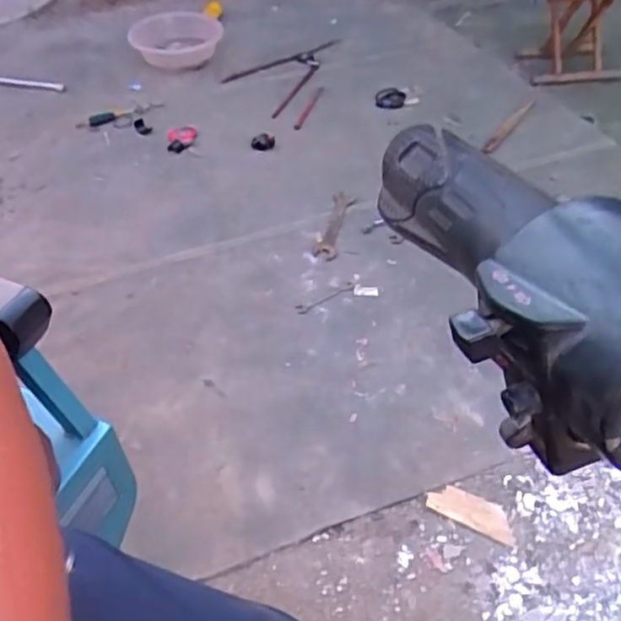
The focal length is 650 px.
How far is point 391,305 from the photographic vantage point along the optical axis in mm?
1464

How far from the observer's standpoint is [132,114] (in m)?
2.193

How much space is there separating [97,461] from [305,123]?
152.4 centimetres

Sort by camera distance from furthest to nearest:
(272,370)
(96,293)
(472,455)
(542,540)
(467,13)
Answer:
(467,13)
(96,293)
(272,370)
(472,455)
(542,540)

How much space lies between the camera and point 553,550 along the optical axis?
3.520 ft

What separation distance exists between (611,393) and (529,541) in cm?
106.8

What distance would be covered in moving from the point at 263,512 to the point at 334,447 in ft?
0.574

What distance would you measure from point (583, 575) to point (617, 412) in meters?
1.067

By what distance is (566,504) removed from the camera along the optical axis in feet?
3.717

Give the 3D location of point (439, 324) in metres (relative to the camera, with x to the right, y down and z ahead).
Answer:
(0.281, 0.030, 1.421)

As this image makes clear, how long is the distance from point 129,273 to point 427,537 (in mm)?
923

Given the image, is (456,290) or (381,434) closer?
(381,434)

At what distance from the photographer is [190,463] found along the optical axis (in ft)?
3.897

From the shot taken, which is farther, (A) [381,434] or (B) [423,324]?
(B) [423,324]

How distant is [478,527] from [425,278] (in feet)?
1.994

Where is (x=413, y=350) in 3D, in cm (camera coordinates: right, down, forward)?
(21.8, 8.5, 137.3)

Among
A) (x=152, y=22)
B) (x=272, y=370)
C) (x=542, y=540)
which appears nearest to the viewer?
(x=542, y=540)

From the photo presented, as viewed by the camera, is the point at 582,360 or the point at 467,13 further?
the point at 467,13

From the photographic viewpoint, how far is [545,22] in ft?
6.289

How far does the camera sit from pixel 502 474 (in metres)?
1.175

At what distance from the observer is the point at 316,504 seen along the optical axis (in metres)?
1.140

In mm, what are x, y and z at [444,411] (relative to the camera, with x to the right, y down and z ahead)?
(259, 195, 1258)

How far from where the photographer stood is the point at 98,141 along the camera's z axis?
2.116 meters
